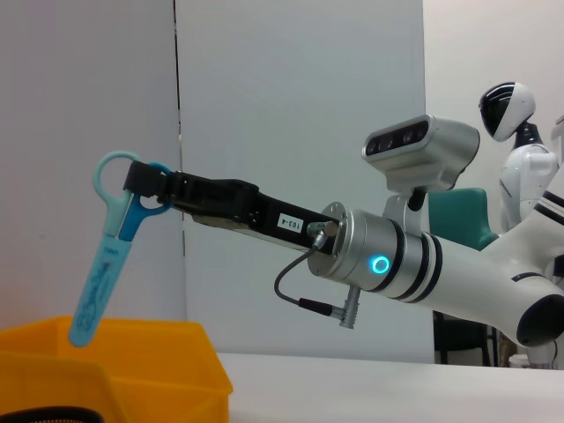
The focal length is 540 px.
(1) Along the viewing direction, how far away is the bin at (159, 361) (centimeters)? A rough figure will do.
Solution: That's 53 cm.
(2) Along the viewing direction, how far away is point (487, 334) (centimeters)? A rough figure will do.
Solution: That's 204 cm.
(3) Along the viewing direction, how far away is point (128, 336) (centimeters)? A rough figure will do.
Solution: That's 54 cm.
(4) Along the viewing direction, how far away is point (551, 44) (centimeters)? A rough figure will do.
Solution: That's 230 cm.
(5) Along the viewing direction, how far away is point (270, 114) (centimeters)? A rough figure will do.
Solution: That's 83 cm.
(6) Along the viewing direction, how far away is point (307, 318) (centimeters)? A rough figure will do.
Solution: That's 83 cm.
